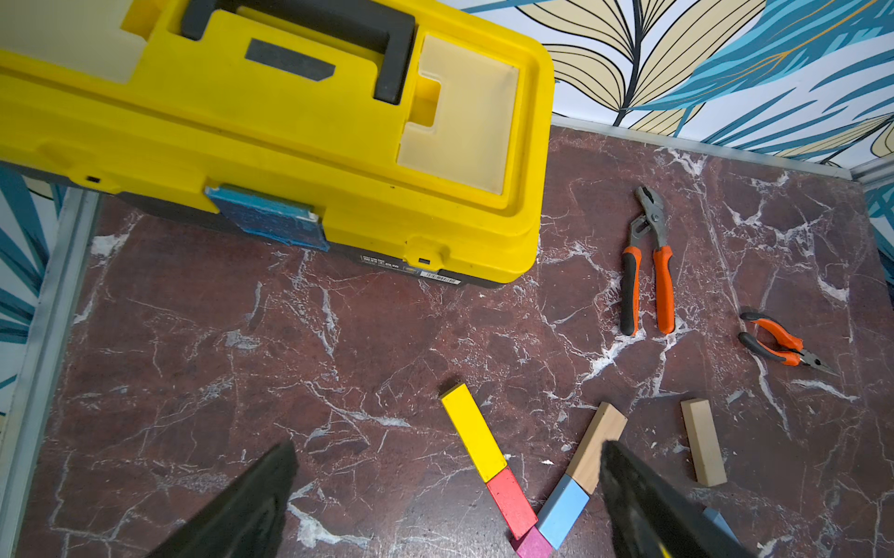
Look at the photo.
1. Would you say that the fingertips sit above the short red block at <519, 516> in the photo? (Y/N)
Y
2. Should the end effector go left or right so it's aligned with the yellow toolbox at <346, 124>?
left
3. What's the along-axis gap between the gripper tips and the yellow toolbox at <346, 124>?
142 mm
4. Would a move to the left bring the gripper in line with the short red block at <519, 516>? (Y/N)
N
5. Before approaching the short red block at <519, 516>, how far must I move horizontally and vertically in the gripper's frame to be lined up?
right: 75 mm, down: 260 mm
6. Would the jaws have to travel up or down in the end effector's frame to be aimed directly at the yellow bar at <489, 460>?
down
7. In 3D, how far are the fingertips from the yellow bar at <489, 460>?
265 mm
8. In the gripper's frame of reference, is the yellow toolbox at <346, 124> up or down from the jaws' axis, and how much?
up: 80 mm
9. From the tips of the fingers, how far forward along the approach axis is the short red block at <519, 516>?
120 mm
